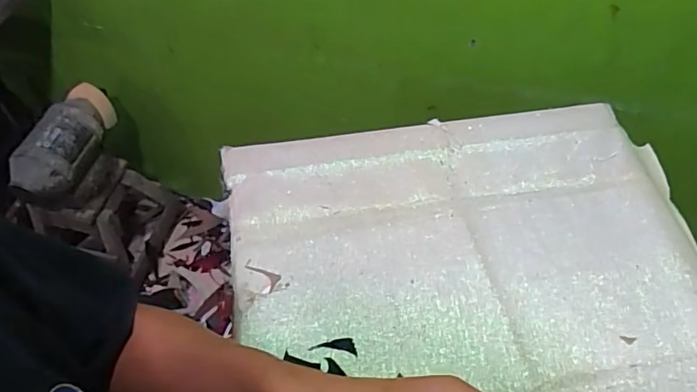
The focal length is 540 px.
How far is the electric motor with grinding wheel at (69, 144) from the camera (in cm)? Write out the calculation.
Edge pixels: (106, 95), (21, 197)
Real size: about 29.4 cm
Apparent size = sqrt((106 - 21)^2 + (197 - 95)^2) = 133 px
Distance from the camera = focal length * real size / apparent size = 540 * 29.4 / 133 = 119.4 cm
